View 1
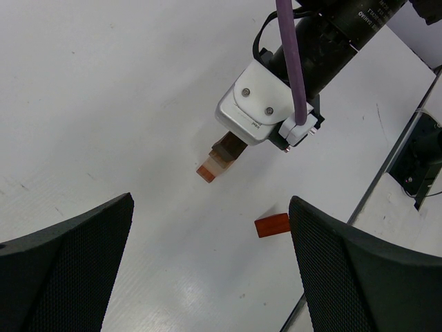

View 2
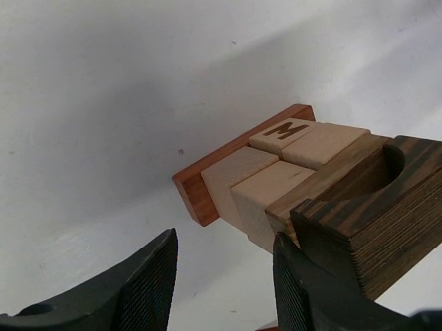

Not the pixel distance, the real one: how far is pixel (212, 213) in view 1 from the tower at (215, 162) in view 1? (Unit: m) Around 0.097 metres.
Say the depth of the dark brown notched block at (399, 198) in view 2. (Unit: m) Around 0.117 metres.
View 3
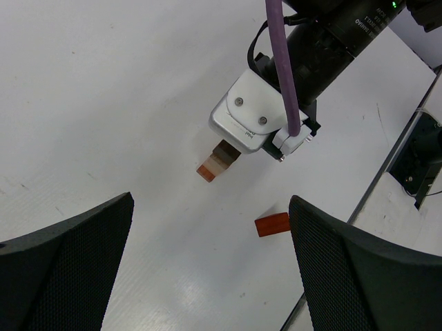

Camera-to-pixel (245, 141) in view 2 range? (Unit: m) Around 0.213 metres.
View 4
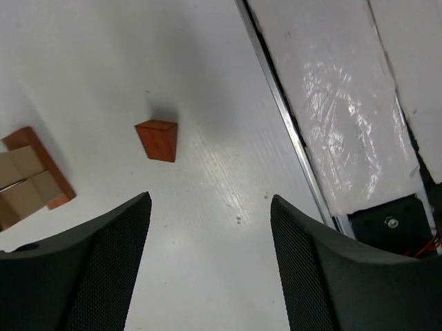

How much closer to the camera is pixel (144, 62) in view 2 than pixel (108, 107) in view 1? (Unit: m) 0.244 metres.
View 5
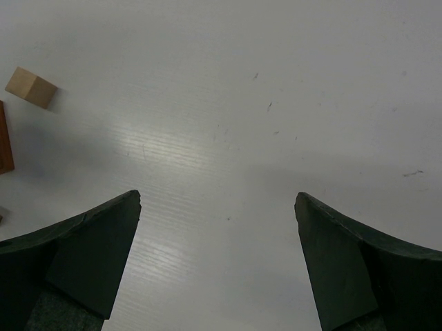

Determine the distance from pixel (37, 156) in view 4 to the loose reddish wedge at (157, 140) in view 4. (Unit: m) Around 0.137 metres.
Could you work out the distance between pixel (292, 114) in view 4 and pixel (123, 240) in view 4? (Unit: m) Around 0.201 metres.
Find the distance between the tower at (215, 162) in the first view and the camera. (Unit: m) Around 0.389 metres.
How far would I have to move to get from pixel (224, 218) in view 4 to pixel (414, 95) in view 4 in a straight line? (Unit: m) Around 0.219 metres.
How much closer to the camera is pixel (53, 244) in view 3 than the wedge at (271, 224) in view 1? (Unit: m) 0.362 metres.
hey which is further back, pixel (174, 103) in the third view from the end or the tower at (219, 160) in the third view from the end Pixel (174, 103) in the third view from the end.
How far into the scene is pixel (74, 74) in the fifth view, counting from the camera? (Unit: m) Around 0.316 metres.
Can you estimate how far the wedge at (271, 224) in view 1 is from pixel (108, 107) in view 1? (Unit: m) Around 0.325 metres.
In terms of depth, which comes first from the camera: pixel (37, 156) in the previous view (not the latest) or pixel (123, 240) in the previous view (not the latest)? Pixel (123, 240) in the previous view (not the latest).
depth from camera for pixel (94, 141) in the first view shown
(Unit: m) Around 0.417 metres.
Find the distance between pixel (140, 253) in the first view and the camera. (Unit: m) Around 0.399 metres.
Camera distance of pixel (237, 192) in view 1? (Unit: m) Around 0.461 metres.
